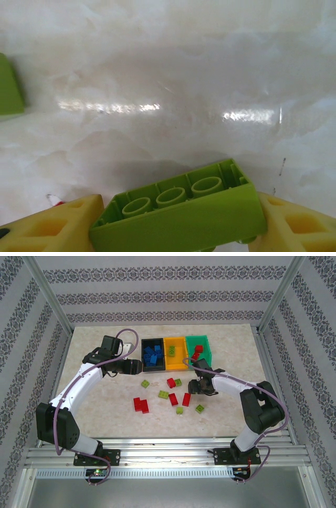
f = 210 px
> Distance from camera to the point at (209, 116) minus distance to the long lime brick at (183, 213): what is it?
How much farther the point at (209, 116) is than the long lime brick at (183, 213) from the camera: 0.033 m.
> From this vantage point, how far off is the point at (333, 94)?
Looking through the camera, the point at (333, 94) is about 0.096 m away.
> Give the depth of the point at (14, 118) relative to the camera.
The z-distance from the camera to the point at (14, 118) is 0.114 m.
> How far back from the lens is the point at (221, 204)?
Along the camera's viewing axis, the point at (221, 204) is 0.070 m out.
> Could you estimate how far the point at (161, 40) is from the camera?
Along the camera's viewing axis, the point at (161, 40) is 0.101 m out.
